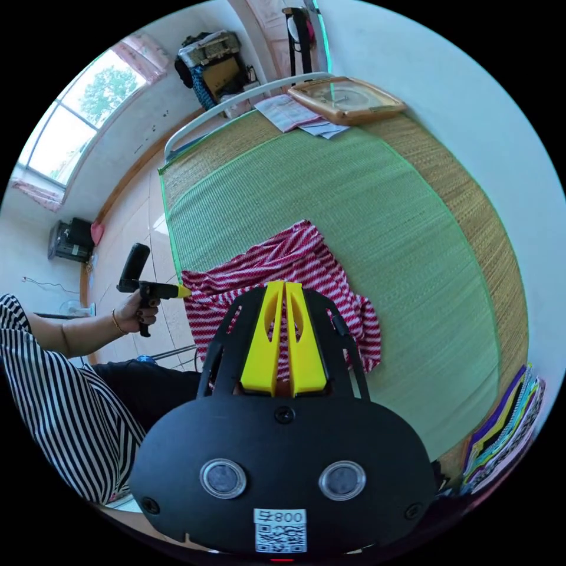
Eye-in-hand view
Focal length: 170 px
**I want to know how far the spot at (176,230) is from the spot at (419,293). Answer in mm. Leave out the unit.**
814

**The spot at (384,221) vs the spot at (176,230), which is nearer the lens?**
spot at (384,221)

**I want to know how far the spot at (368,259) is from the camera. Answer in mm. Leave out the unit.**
391

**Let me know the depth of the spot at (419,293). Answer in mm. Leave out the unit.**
353

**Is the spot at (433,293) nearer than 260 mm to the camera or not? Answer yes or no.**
no

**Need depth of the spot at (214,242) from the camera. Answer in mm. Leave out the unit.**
481

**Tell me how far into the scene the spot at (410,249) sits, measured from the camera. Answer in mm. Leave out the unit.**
367

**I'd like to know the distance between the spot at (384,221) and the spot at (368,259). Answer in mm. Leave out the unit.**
126

